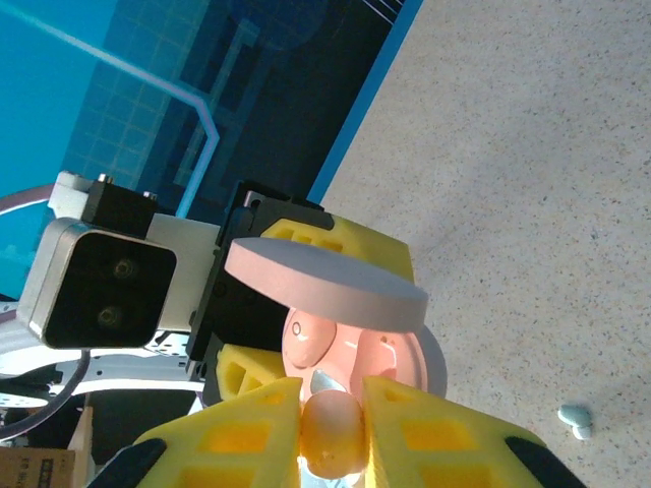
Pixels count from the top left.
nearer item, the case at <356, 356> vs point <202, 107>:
case at <356, 356>
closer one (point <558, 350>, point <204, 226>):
point <204, 226>
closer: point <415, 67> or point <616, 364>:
point <616, 364>
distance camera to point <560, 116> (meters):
0.41
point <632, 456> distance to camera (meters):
0.29
